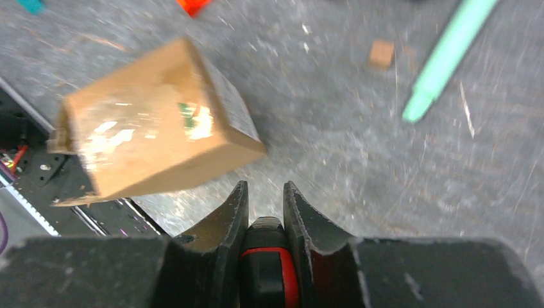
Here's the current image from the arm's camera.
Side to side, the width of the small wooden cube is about 0.028 m.
